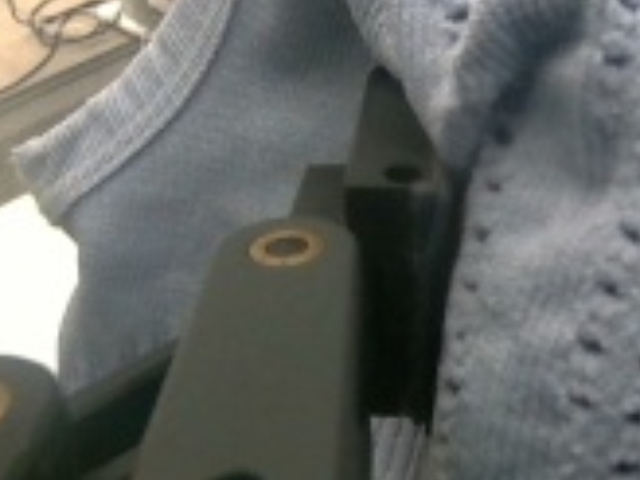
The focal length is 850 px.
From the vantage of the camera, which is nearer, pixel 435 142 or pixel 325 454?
pixel 325 454

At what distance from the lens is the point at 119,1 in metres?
2.21

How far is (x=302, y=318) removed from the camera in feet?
0.23

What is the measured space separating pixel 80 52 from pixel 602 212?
6.905ft

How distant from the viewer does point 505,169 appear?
81 millimetres

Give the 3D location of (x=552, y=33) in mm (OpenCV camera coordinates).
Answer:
(22, -19, 76)

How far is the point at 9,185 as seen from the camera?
1.67 metres

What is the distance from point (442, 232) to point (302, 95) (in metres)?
0.05

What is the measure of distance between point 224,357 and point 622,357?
3.4 cm

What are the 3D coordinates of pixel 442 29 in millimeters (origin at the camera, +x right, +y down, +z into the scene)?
(13, -22, 87)

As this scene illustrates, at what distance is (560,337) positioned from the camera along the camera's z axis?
7.3 centimetres

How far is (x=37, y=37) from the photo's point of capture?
212.7 centimetres

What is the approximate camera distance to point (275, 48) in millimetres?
124

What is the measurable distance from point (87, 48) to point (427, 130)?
208.9 centimetres

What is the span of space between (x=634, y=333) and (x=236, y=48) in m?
0.08

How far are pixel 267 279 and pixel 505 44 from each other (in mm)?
31

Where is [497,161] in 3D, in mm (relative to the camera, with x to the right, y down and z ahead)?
(18, -8, 82)

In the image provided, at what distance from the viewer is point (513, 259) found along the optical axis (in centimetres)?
7.8

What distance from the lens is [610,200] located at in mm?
73
